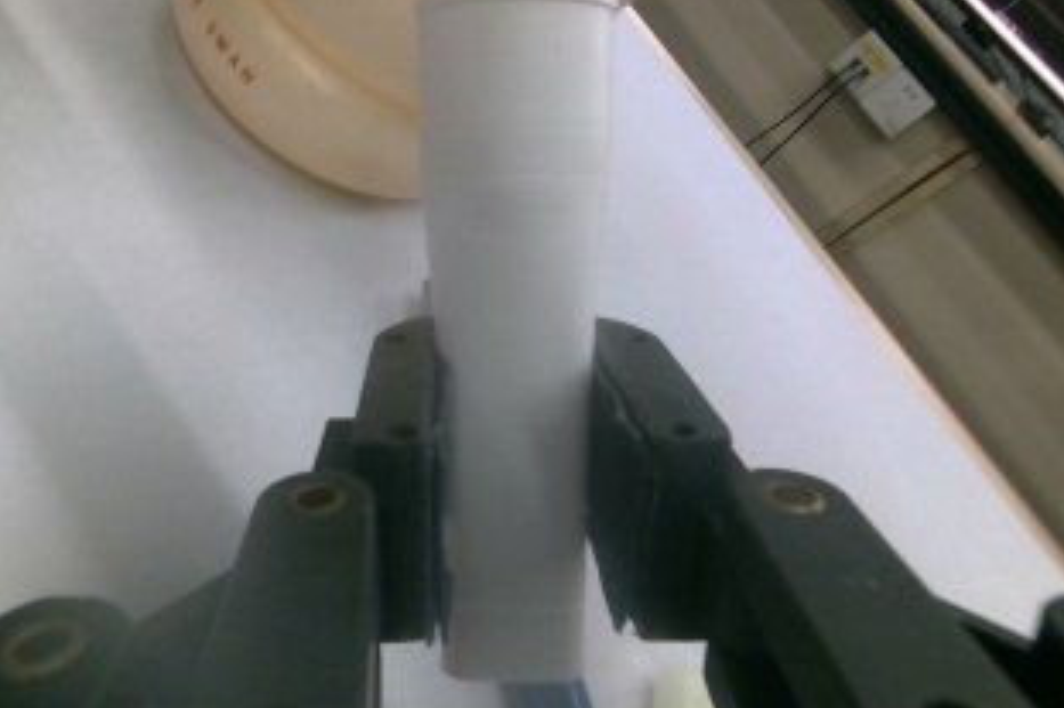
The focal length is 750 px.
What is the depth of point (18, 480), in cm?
11.8
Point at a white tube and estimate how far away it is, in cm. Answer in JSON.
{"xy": [514, 32], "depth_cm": 8.1}
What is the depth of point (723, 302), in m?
0.314
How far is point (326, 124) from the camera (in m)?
0.181
